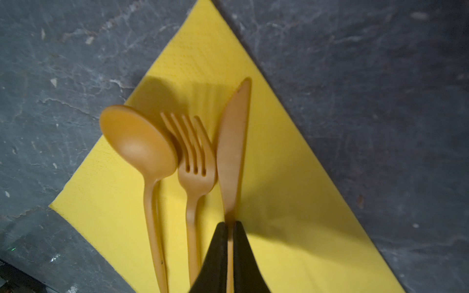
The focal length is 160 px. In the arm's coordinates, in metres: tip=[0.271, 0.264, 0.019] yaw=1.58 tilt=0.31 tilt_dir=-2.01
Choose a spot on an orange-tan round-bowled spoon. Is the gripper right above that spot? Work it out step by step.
Orange-tan round-bowled spoon: pixel (138, 141)
Going straight down, the gripper lands at: (231, 224)
Offset right in the image ≈ -0.045 m
Offset up in the image ≈ 0.050 m
Image right, in the arm's axes = (cos(yaw), sin(yaw)) = (cos(1.58), sin(1.58)) = (-0.009, 1.000)
Image up, in the arm's axes = (-sin(yaw), cos(yaw)) = (-1.000, -0.009)
Move = offset right × image right + offset up × image up = -0.045 × (-0.009, 1.000) + 0.050 × (-1.000, -0.009) = (-0.050, -0.045) m
Target = tip + move = (0.271, 0.264) + (-0.050, -0.045) = (0.221, 0.219) m
Length of the move = √((-0.050)² + (-0.045)²) = 0.067 m
Lined up (within 0.02 m)? 0.067 ≥ 0.02, so no
